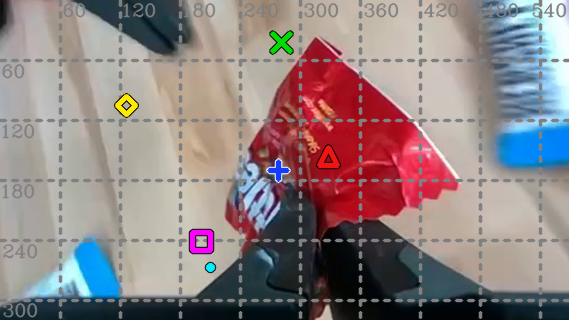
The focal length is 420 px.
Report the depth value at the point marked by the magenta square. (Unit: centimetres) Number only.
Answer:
20.0
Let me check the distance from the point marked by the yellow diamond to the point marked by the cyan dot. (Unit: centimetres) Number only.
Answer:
10.8
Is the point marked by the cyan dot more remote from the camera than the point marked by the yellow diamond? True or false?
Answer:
false
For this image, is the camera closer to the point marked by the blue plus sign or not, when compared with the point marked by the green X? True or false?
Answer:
true
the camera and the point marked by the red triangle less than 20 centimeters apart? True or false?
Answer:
true
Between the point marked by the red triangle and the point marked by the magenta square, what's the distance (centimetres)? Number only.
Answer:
11.1
